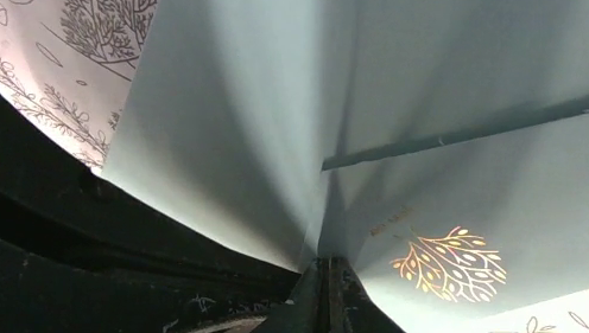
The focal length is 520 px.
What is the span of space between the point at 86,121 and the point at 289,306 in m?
0.101

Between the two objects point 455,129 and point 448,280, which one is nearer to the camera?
point 455,129

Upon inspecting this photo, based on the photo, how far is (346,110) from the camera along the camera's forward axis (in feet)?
0.362

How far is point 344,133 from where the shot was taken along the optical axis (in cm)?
11.5

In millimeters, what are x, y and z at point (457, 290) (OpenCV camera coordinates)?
(43, 33, 130)

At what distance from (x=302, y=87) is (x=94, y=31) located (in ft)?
0.193

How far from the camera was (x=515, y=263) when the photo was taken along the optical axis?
4.44 inches

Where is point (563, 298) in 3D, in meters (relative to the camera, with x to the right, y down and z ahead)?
(0.063, 0.031, 0.114)

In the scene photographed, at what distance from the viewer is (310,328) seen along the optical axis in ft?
0.289

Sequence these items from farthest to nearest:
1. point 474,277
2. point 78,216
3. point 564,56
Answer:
point 474,277
point 78,216
point 564,56

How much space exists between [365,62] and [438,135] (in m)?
0.021

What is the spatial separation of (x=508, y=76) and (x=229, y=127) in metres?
0.069

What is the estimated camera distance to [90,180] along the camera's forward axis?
0.110 m

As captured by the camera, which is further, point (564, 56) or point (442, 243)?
point (442, 243)

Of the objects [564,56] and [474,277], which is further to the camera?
[474,277]

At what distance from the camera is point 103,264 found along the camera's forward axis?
0.351 ft

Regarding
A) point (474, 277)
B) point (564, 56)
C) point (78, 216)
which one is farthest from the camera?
point (474, 277)

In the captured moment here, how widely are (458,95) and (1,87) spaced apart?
15.4cm

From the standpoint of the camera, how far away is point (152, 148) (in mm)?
153

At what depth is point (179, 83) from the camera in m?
0.130

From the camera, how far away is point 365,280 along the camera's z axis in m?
0.146

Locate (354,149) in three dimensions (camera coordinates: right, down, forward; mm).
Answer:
(14, -4, 116)
